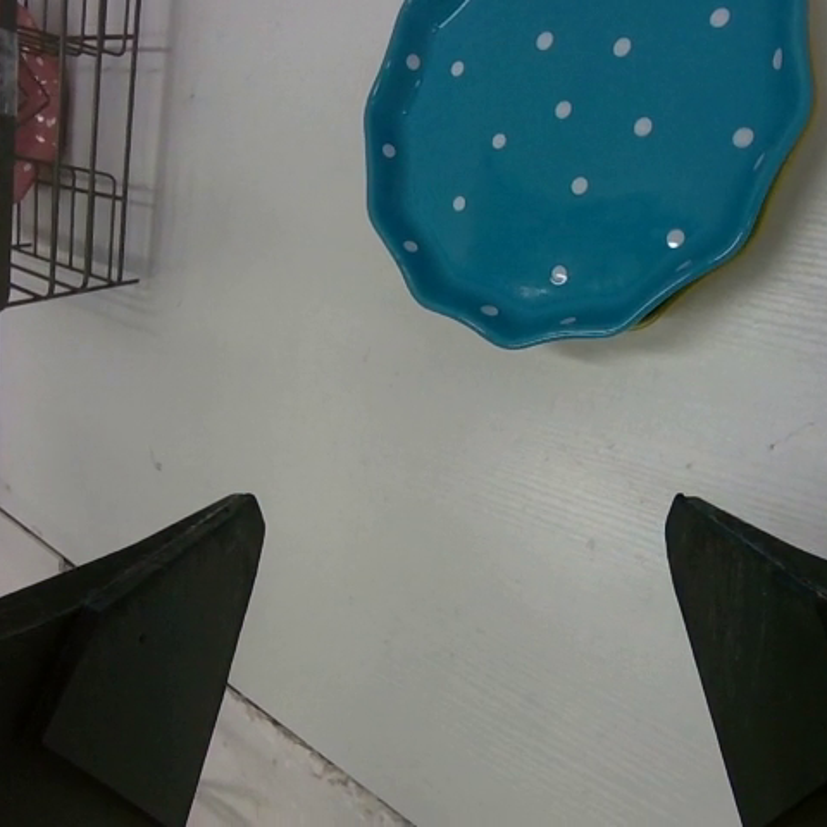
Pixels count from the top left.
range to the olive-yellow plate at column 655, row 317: 0.272 m
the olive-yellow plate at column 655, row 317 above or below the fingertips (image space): above
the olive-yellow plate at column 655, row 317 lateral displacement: right: 0.078 m
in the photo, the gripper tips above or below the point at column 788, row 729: above
